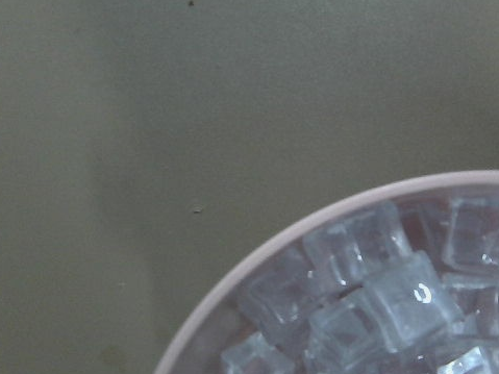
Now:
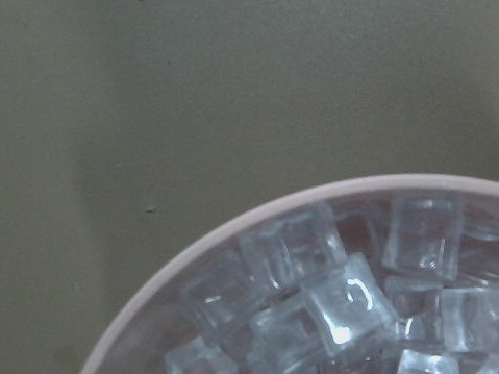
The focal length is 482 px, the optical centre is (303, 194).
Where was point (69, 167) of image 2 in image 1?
[118, 169]
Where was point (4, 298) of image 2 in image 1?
[53, 299]
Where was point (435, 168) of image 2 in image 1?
[479, 169]
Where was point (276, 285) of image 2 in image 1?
[342, 282]
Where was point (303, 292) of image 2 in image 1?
[367, 289]
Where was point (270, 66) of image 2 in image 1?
[316, 70]
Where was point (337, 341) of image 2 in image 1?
[402, 337]
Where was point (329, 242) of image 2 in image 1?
[394, 239]
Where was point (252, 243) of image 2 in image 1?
[316, 241]
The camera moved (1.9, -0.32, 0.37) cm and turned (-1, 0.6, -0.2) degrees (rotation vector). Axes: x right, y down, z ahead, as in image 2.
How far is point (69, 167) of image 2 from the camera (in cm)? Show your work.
In image 1: (118, 169)
Lens distortion: small
With the camera's turn undone = (118, 169) rotated by (1, -0.6, 0.2) degrees = (112, 160)
Shift in x = 112 - 69 = 43 px
Pixels from centre = 112 - 303 = -191 px
Depth = (focal length · move right - pixels from centre · move ahead) / shift = (482 · 1.9 - (-191) · 0.37) / 43 = (915.8 - (-70.67)) / 43 = 986.47 / 43 = 22.9 cm
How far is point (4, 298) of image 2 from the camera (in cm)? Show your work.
In image 1: (53, 299)
Lens distortion: small
With the camera's turn undone = (53, 299) rotated by (1, -0.6, 0.2) degrees = (47, 290)
Shift in x = 47 - 4 = 43 px
Pixels from centre = 47 - 303 = -256 px
Depth = (focal length · move right - pixels from centre · move ahead) / shift = (482 · 1.9 - (-256) · 0.37) / 43 = (915.8 - (-94.72)) / 43 = 1010.52 / 43 = 23.5 cm
